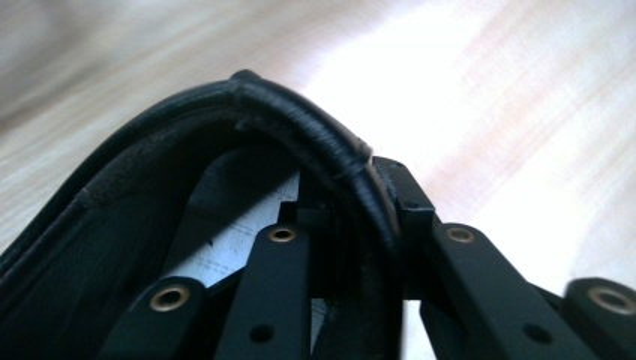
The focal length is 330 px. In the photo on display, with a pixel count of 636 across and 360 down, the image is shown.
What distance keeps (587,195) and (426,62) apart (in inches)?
4.25

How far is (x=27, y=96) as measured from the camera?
14.2cm

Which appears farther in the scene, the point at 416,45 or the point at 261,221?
the point at 416,45

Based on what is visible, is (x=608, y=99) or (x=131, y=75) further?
(x=608, y=99)

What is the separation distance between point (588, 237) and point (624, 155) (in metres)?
0.052

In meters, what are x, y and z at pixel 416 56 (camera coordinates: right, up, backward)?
(0.052, 0.064, -0.168)

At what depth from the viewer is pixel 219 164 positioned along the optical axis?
0.140 metres

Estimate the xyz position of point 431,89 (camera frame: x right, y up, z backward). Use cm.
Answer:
(5.9, 4.6, -16.6)

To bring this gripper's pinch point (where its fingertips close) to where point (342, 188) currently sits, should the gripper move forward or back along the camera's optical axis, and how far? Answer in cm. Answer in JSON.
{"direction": "back", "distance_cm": 3.8}

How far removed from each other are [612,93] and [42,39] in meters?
0.291

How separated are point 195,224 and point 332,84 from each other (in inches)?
3.57

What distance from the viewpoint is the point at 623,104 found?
178 millimetres

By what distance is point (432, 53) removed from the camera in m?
0.169

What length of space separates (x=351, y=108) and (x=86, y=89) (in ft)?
0.402

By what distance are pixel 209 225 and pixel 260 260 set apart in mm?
73

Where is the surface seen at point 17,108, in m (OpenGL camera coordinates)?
(-0.131, 0.031, -0.141)

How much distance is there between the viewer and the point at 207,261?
0.129 metres

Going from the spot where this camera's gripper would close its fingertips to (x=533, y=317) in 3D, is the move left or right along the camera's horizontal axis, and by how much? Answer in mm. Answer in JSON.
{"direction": "right", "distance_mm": 25}

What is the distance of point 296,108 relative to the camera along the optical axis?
0.075 meters

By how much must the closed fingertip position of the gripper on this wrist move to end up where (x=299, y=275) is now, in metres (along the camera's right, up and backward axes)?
(-0.014, -0.012, 0.048)

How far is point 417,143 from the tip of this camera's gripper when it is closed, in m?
0.066

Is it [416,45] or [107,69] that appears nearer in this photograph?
[107,69]

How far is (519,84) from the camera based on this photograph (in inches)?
6.78

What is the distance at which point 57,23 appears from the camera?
149mm

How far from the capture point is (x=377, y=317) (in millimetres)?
76
